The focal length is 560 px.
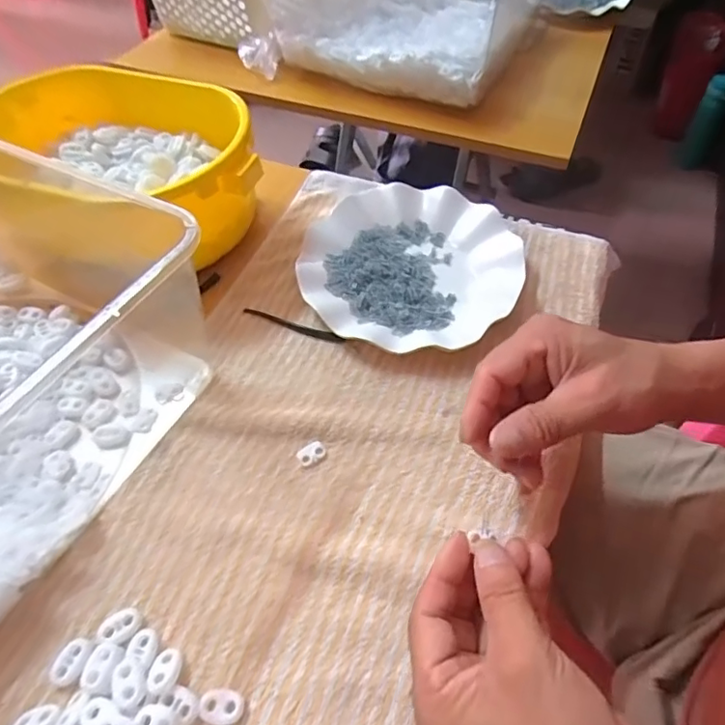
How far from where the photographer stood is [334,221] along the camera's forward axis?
49.1 centimetres

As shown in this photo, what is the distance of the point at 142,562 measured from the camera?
36.1cm

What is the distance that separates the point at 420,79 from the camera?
60.7 cm

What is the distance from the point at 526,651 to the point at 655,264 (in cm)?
119.1

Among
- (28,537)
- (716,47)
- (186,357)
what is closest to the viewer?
(28,537)

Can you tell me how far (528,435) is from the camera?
30.3 cm

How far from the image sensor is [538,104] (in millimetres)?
643

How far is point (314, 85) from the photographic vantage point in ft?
2.211

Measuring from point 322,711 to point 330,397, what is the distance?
0.608 feet

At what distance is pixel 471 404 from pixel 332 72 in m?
0.513

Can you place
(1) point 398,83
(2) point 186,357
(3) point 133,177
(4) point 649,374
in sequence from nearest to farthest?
(4) point 649,374
(2) point 186,357
(3) point 133,177
(1) point 398,83

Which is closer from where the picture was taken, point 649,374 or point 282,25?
point 649,374

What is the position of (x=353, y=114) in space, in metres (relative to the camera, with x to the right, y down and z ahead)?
(-0.009, -0.291, 0.638)

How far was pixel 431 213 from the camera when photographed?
503 mm

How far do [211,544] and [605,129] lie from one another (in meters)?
1.623

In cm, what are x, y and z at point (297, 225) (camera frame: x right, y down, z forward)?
(-5.9, -12.8, 51.7)

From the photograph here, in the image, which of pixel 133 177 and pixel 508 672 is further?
pixel 133 177

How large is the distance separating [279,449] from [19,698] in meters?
0.180

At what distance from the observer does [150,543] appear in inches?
14.47

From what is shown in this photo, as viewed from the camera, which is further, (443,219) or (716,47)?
(716,47)

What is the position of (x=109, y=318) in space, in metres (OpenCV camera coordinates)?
(-0.121, -0.023, 0.282)

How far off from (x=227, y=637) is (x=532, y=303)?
0.306 meters

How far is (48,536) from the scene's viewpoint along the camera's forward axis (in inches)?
13.70
